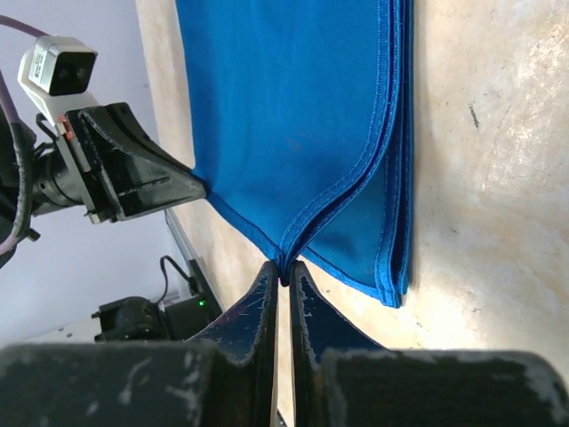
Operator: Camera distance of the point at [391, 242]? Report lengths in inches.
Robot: Depth: 6.1 in.
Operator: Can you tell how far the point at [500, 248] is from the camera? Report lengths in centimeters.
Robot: About 11.8 cm.
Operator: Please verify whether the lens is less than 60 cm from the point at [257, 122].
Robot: Yes.
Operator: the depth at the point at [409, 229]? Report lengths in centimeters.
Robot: I'd say 15.1 cm.
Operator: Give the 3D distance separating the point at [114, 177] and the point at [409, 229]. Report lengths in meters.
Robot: That's roughly 0.276 m.
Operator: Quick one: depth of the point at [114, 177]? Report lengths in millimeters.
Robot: 340 mm, roughly.
